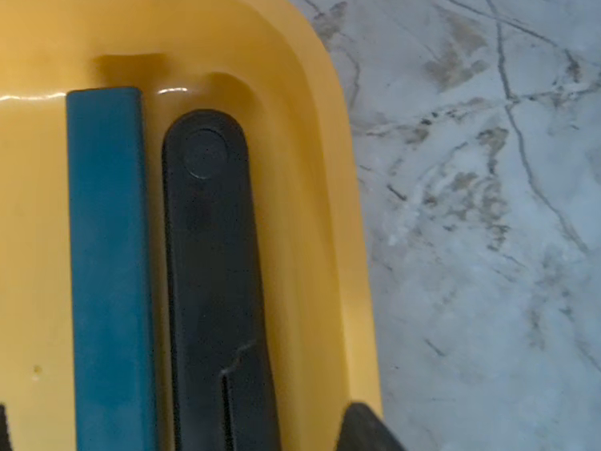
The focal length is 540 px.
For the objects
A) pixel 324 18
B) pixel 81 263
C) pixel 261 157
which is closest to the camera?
pixel 81 263

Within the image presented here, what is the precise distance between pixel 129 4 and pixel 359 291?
0.102 m

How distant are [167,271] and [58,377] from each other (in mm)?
66

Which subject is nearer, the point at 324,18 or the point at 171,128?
the point at 171,128

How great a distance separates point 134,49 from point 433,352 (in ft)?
0.502

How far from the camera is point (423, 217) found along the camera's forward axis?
227 millimetres

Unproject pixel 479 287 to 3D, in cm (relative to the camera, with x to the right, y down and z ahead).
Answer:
(6.4, 2.0, 23.0)

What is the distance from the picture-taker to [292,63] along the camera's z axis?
0.510 ft

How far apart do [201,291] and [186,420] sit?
3.8 cm

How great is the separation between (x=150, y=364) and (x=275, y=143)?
0.082 metres

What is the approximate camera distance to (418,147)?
227 mm

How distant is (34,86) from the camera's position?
0.195 meters

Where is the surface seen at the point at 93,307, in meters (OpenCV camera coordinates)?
(-0.069, 0.026, 0.176)

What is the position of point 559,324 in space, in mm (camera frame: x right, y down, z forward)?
(91, 31, 234)

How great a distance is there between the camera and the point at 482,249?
0.230 meters

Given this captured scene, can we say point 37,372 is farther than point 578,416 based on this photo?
No

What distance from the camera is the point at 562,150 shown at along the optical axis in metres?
0.234

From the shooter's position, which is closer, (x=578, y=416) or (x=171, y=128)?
(x=171, y=128)

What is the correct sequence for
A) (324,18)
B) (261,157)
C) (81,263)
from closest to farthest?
(81,263) → (261,157) → (324,18)

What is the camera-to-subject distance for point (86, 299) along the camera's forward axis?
175 millimetres

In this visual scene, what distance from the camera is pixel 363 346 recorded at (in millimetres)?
150

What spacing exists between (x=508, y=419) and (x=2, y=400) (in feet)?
0.622

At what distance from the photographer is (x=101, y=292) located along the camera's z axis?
6.92 inches
